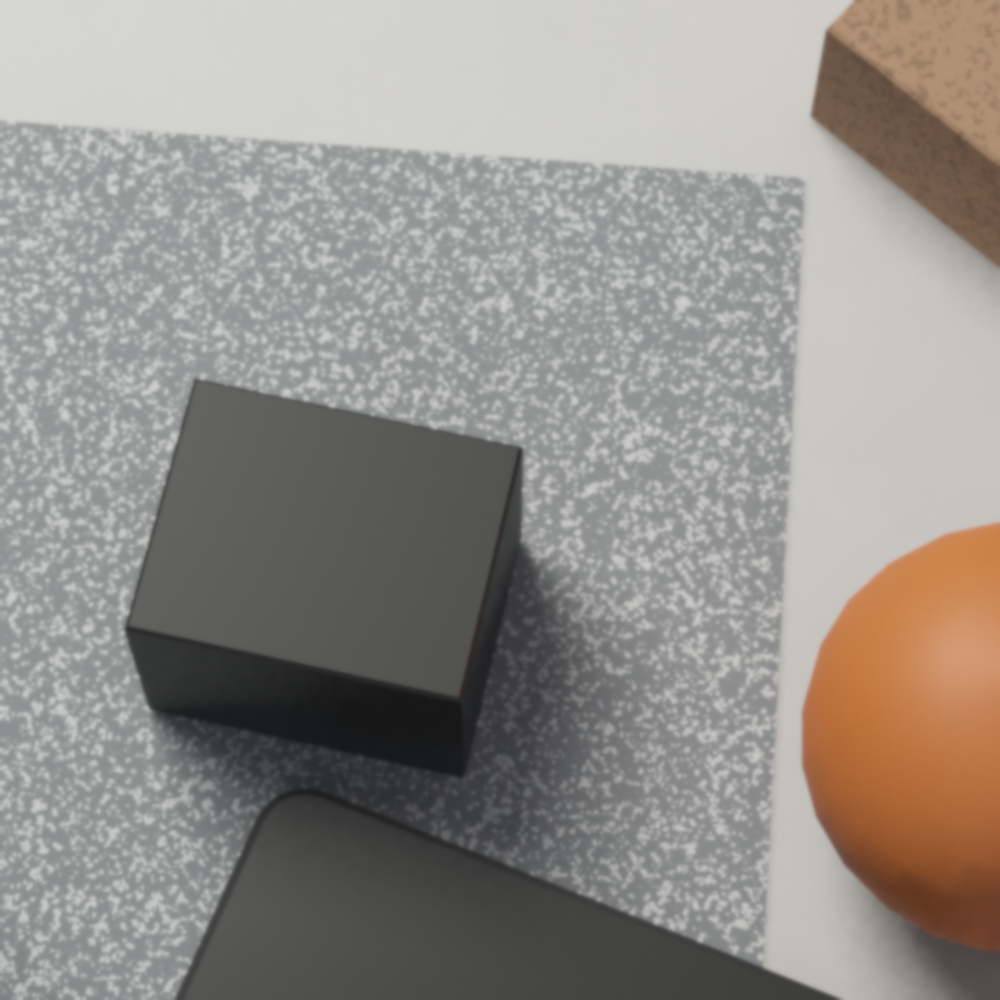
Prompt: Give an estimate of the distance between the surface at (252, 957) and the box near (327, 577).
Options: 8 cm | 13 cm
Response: 8 cm

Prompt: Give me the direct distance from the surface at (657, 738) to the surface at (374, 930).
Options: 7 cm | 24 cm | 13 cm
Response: 7 cm

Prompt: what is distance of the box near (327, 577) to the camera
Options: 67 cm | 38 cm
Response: 67 cm

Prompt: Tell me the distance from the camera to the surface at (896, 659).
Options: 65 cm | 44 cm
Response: 65 cm

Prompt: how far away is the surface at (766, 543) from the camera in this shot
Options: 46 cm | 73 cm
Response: 73 cm

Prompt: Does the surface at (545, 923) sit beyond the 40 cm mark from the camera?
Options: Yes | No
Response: Yes

